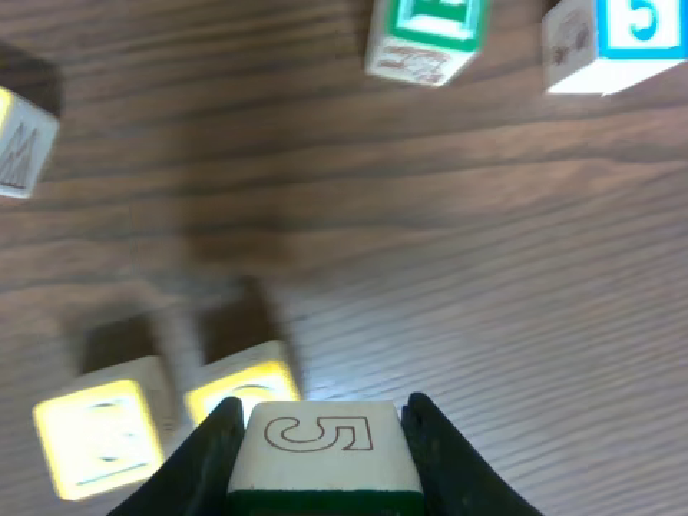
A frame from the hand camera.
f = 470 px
What's the depth of the point at 211,294 in this frame? Tell me briefly. -> Approximately 163 millimeters.
Kindly provide the distance between the point at 589,318 and the point at 73,336. Tell me briefly. -> 191 millimeters or so.
Please give distance of the point at 665,288 from the point at 139,145. Tell me briefly. -> They're about 206 millimeters apart.
How far is the point at 280,178 located from the point at 211,294? Tell me briefly. -> Around 48 millimeters.
